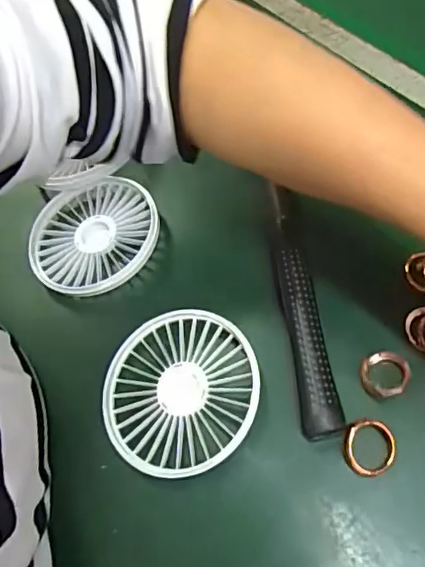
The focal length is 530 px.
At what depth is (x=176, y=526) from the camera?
311mm

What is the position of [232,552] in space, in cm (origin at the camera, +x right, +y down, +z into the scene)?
(1.4, 13.5, 30.5)

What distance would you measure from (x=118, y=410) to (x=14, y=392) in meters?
0.065

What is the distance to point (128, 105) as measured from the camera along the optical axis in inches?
9.08

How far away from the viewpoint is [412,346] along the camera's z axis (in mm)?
317

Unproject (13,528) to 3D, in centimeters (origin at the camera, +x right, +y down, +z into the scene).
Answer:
(-7.9, 9.6, 25.1)

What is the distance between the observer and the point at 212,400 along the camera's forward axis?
319 mm

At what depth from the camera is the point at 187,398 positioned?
0.322 meters

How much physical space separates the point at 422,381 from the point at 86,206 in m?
0.261

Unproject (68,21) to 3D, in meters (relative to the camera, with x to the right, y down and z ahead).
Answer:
(-0.058, -0.109, 0.208)

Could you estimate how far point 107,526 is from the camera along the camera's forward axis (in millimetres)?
312

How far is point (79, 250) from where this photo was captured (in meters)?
0.371

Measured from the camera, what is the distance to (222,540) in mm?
307

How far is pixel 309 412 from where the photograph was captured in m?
0.301
